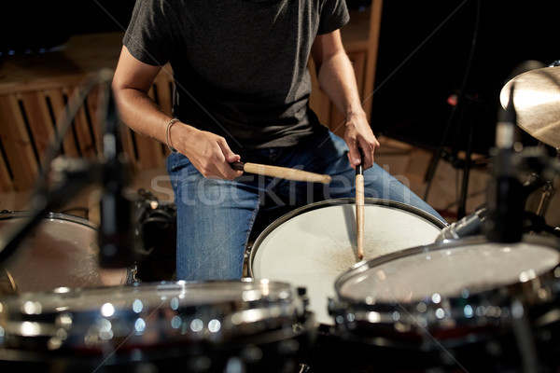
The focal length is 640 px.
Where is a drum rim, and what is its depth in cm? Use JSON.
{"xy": [335, 202], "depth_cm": 123.7}
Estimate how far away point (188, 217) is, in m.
1.25
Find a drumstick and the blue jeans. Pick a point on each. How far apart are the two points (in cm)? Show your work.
Drumstick: pixel (359, 209), depth: about 117.6 cm
Blue jeans: pixel (260, 201), depth: about 132.2 cm
Gap in the image plane: about 18.7 cm
Depth gap = 132.2 - 117.6 = 14.6 cm
Total distance = sqrt(gap in the image plane^2 + depth gap^2) = sqrt(18.7^2 + 14.6^2) = 23.7 cm
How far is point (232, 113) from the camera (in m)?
1.36
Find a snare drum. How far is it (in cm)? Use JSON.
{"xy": [334, 243], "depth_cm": 115.3}
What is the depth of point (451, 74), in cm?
191.1
